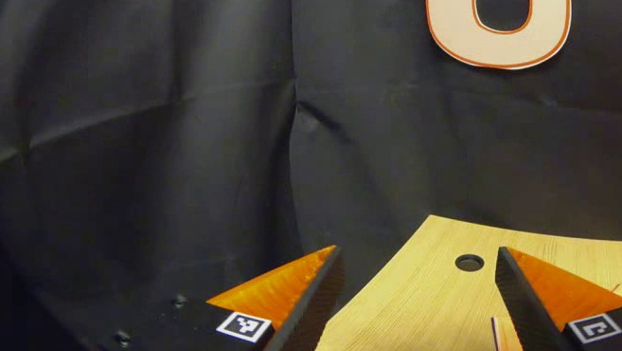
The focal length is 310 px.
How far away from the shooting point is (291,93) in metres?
0.688

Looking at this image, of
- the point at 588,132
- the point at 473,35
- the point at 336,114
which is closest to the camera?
the point at 588,132

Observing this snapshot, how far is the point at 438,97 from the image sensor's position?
0.563 metres

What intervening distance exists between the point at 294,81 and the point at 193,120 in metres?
0.262

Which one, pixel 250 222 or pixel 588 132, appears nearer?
pixel 588 132

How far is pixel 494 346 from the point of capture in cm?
31.8

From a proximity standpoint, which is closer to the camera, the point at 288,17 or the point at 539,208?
the point at 539,208

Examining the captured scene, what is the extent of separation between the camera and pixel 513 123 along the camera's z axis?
1.513ft

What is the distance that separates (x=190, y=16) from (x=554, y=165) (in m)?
0.792

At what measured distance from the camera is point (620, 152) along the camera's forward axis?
316mm

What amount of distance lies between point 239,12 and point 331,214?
0.571 metres

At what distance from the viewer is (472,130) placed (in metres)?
0.537

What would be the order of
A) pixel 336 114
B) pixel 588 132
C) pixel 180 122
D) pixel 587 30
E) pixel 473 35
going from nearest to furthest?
pixel 587 30, pixel 588 132, pixel 473 35, pixel 180 122, pixel 336 114

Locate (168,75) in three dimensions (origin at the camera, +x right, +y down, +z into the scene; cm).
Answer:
(-29.7, -19.4, 52.6)

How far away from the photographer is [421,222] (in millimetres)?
714

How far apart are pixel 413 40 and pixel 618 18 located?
42.1 centimetres

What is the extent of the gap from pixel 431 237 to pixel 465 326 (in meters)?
0.269

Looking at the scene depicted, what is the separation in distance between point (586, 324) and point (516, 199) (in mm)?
580

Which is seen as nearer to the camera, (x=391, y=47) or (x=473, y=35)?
(x=473, y=35)

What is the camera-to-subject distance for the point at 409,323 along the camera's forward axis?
41.3cm

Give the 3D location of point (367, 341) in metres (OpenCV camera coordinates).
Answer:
(0.056, 0.288, 0.398)

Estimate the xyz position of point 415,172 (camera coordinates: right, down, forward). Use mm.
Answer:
(237, -6, 668)

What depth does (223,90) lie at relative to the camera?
1.963ft
